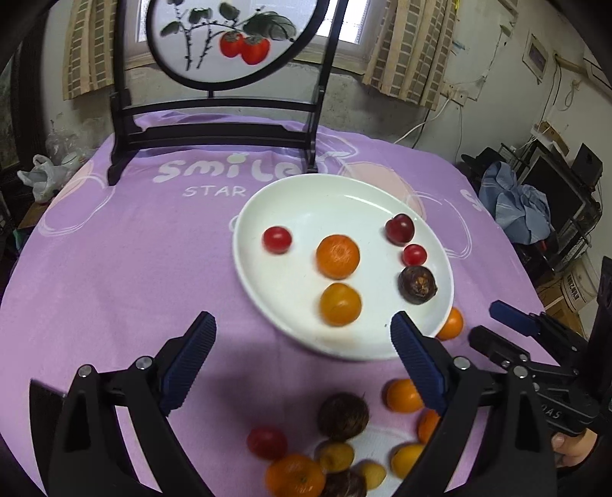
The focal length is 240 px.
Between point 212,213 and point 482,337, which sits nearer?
point 482,337

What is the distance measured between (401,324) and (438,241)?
22.8 cm

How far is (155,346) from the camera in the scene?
0.165m

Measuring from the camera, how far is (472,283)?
27.7cm

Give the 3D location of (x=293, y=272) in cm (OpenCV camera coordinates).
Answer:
(-0.9, 2.1, 24.1)

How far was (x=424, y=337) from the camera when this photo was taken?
8.5 centimetres

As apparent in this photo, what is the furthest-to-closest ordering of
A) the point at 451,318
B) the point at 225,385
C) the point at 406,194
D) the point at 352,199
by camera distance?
1. the point at 406,194
2. the point at 352,199
3. the point at 451,318
4. the point at 225,385

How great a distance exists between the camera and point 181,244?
23.7 centimetres

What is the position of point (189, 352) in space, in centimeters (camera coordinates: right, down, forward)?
(-4.6, 4.1, 8.2)

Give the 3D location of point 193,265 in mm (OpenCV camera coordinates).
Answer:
(-112, 15, 225)

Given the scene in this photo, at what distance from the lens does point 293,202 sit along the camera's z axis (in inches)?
11.66

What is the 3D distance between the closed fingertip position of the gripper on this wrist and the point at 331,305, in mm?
65

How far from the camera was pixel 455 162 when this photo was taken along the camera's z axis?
1078mm

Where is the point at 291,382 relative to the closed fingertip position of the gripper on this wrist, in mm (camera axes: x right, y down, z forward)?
(-9, 74, 43)

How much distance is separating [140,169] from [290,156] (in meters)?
0.272

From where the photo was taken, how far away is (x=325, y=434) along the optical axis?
142 millimetres

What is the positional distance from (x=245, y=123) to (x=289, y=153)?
9.9 centimetres

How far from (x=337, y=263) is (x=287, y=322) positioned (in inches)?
2.99

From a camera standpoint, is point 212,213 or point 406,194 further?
point 406,194

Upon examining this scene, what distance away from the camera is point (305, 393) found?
169mm

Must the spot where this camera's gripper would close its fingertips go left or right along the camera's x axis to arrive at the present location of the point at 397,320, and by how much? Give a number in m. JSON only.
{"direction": "right", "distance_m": 0.047}

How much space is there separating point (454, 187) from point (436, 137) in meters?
0.772

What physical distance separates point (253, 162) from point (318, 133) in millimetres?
194

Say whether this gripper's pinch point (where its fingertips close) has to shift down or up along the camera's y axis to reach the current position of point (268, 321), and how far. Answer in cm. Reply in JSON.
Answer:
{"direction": "down", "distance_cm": 2.9}

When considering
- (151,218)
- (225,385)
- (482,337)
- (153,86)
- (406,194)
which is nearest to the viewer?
(482,337)

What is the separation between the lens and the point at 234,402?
154 mm
